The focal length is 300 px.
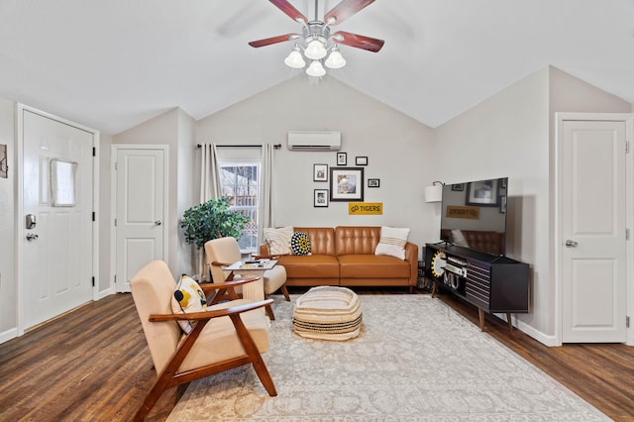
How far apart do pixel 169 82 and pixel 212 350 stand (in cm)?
316

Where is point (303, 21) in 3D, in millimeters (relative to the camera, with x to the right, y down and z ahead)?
(-102, -1443, 2309)

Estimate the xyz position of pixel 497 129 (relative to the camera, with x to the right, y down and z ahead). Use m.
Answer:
(2.04, -0.92, 3.43)

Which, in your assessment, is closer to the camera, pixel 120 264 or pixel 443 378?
pixel 443 378

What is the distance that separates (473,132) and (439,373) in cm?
305

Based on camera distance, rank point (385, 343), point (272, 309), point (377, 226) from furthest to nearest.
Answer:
1. point (377, 226)
2. point (272, 309)
3. point (385, 343)

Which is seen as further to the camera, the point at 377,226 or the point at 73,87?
the point at 377,226

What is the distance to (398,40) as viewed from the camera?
10.7 ft

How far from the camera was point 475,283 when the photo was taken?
305 centimetres

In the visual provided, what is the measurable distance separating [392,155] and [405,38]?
6.94 feet

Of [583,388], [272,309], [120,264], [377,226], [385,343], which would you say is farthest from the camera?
[377,226]

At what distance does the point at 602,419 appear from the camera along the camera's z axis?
170 cm

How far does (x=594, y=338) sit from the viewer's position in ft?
8.78

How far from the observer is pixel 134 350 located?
8.40ft

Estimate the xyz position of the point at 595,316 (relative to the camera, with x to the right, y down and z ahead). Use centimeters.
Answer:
(246, 93, 268)

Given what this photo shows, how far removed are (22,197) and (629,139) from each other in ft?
18.2

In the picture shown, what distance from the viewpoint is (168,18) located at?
2.73m

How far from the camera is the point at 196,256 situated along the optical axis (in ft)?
15.6

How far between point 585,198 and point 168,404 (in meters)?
3.62

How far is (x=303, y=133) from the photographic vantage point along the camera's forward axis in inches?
192

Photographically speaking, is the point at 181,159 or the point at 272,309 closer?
the point at 272,309

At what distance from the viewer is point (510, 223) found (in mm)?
3139

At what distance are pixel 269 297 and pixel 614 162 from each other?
3.90 m
